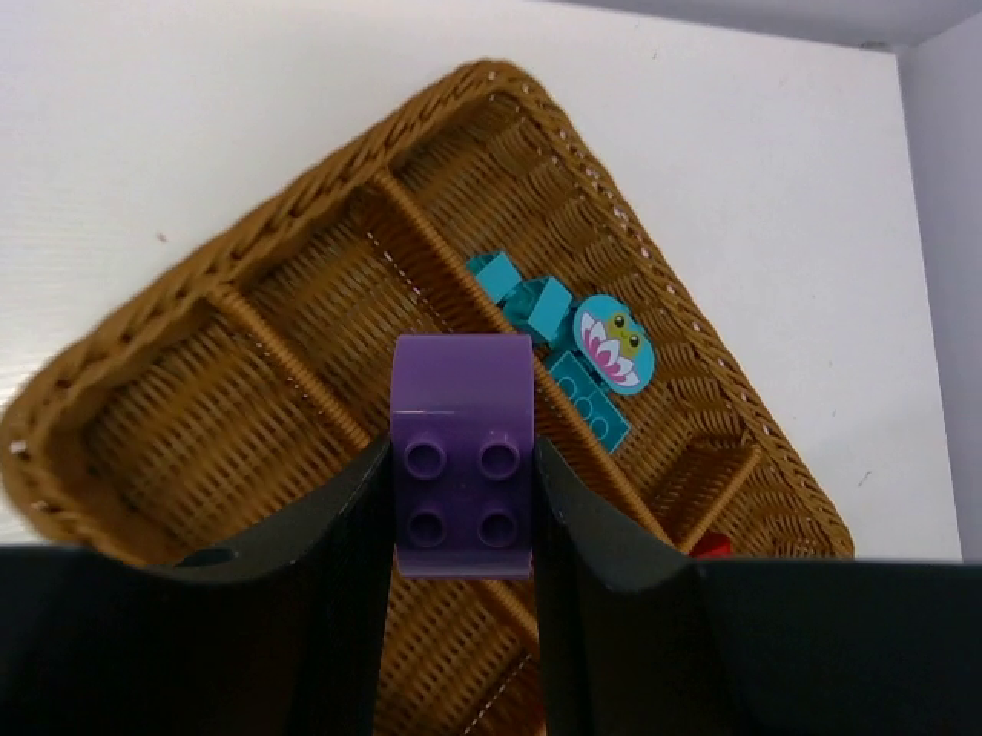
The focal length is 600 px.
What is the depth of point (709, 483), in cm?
35.5
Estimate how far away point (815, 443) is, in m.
0.461
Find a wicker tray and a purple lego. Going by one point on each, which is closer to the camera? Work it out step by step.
Wicker tray: at (491, 74), depth ~ 29.2 cm
Purple lego: at (461, 460), depth ~ 13.0 cm
Comparison: 13.0 < 29.2
Answer: purple lego
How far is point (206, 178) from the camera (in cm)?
29.2
